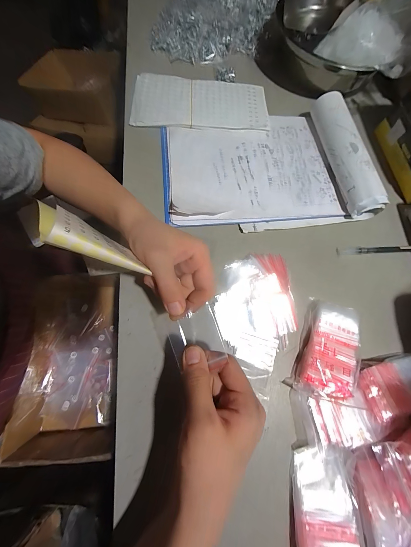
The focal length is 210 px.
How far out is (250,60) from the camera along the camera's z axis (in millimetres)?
459

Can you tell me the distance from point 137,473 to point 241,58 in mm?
725

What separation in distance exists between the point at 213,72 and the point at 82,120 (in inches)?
27.70

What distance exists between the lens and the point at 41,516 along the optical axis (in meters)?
0.493

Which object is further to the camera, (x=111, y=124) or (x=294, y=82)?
(x=111, y=124)

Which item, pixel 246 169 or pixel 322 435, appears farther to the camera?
pixel 246 169

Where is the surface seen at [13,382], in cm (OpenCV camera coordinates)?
(-21.7, 12.4, 24.2)

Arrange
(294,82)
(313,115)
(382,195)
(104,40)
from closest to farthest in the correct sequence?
(382,195) → (313,115) → (294,82) → (104,40)

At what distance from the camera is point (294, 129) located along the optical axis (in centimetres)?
39.1

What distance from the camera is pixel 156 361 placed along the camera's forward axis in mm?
266

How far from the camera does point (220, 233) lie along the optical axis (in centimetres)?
32.9

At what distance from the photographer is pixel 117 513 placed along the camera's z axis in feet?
0.717

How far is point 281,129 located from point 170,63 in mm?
278

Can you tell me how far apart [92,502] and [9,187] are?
751 mm

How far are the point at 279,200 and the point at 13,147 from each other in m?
0.364

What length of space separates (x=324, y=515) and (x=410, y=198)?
46.2cm

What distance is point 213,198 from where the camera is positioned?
1.087ft

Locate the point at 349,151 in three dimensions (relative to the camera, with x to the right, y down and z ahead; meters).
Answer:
(0.225, -0.191, 0.336)

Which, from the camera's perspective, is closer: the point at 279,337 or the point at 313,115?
the point at 279,337

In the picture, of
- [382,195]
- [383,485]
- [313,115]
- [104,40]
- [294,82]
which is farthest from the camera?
[104,40]

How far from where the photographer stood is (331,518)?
0.715 ft

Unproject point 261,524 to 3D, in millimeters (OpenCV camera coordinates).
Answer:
(58, 262, 223)

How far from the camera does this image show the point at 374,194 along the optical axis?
0.310m
